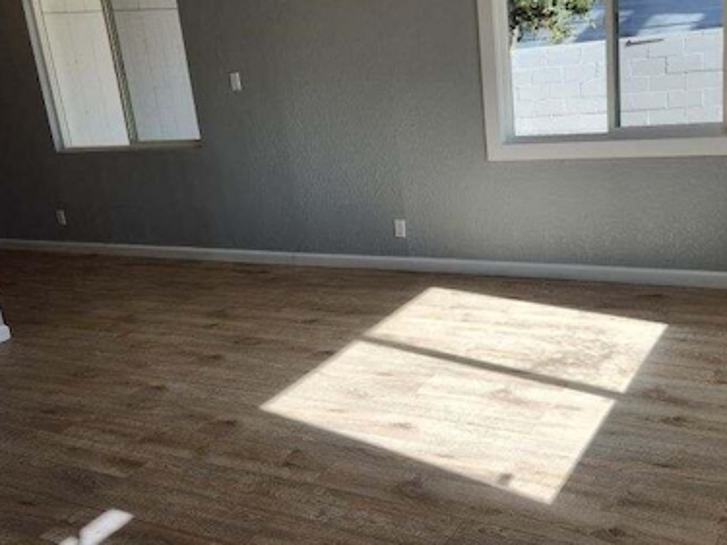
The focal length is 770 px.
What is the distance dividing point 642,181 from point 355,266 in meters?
1.96

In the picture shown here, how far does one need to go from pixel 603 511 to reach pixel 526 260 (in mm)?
2363

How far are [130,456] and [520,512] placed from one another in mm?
1508

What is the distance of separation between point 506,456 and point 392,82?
2696 mm

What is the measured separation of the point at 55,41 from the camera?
6.20 m

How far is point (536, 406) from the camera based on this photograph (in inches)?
118

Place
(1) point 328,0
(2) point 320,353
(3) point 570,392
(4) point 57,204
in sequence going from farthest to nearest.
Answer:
(4) point 57,204, (1) point 328,0, (2) point 320,353, (3) point 570,392

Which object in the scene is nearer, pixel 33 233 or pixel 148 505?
pixel 148 505

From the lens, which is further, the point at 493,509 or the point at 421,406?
the point at 421,406

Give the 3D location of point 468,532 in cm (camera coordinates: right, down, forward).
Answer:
(31, 76, 229)

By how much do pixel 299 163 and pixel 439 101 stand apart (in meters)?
1.14

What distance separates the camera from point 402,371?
11.3 ft

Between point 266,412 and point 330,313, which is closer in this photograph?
point 266,412

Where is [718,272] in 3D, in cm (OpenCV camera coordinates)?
(185, 0, 399)

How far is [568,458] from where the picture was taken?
2608 mm

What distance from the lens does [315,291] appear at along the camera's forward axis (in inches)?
188

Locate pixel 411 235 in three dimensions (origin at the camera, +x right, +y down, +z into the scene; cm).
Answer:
(31, -24, 490)

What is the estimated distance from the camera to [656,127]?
4029mm

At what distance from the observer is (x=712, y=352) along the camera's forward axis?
10.7 ft

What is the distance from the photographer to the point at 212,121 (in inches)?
216

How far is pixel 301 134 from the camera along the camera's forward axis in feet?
16.8

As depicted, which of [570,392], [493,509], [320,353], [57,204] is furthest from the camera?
[57,204]

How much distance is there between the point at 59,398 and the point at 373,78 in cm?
255
